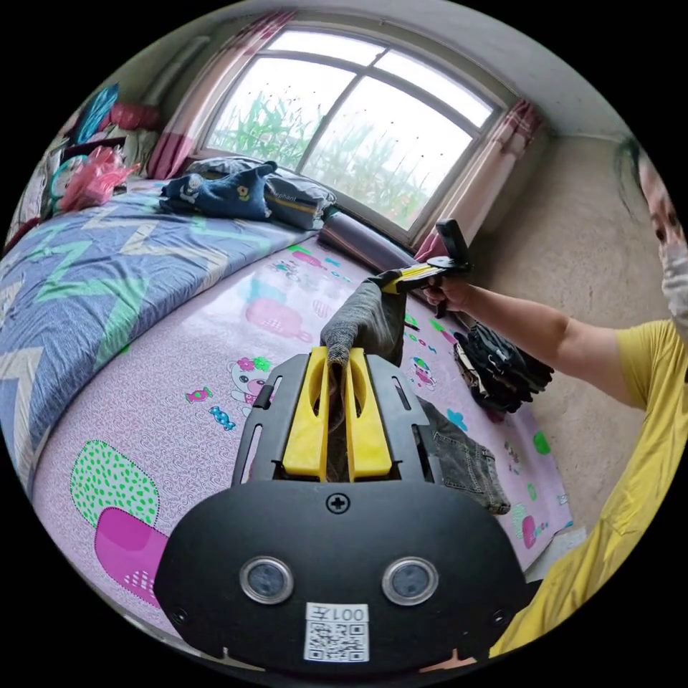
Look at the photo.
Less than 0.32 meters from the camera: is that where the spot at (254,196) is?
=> no
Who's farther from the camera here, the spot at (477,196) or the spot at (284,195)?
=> My answer is the spot at (477,196).
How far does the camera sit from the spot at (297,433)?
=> That's 0.07 meters.
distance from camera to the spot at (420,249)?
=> Around 1.68 meters.
